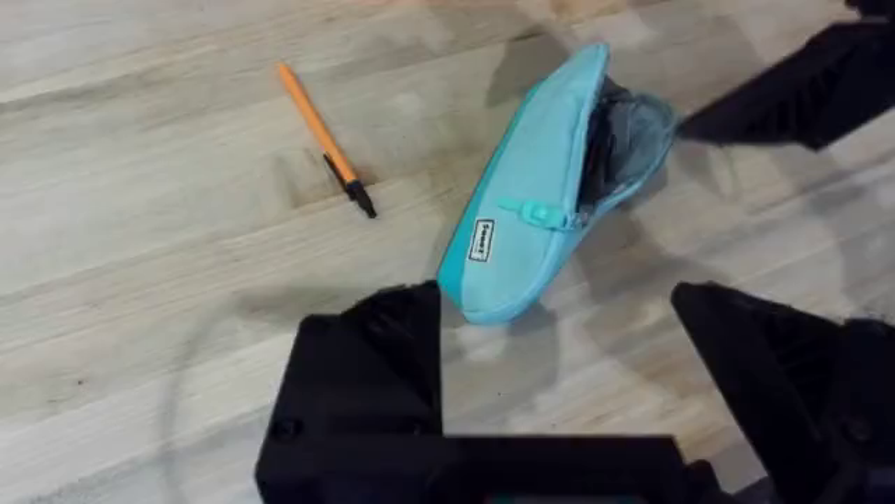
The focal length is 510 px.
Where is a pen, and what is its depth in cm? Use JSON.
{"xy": [337, 161], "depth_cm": 40.8}
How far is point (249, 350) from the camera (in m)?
0.385
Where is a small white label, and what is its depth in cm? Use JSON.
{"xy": [483, 235], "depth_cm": 38.5}
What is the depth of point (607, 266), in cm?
45.4
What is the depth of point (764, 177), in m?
0.501
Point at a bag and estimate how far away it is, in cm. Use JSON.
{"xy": [582, 149], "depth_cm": 35.7}
